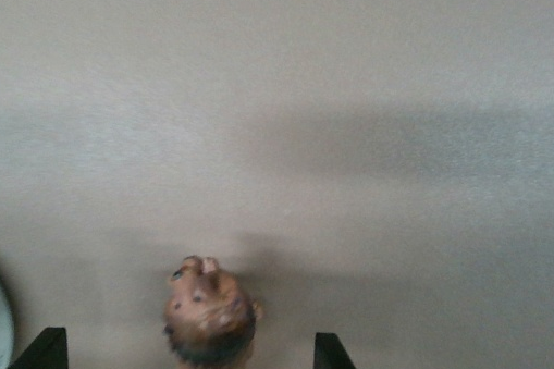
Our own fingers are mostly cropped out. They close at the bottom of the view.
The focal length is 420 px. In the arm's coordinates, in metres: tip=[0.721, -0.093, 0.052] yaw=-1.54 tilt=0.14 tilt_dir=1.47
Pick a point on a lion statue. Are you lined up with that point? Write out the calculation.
Lion statue: at (210, 351)
Going straight down, the gripper lands at: (191, 356)
Offset right in the image ~ 0.010 m
Offset up in the image ~ 0.011 m
Image right, in the arm's axes = (cos(yaw), sin(yaw)) = (cos(-1.54), sin(-1.54)) = (0.031, -1.000)
Image up, in the arm's axes = (-sin(yaw), cos(yaw)) = (1.000, 0.031)
Move = offset right * image right + offset up * image up = 0.010 * (0.031, -1.000) + 0.011 * (1.000, 0.031) = (0.011, -0.010) m
New position = tip + move = (0.721, -0.093) + (0.011, -0.010) = (0.732, -0.103) m
Distance to move = sqrt(0.011**2 + (-0.010)**2) = 0.015 m
Lined up (within 0.02 m)? 0.015 < 0.02, so yes
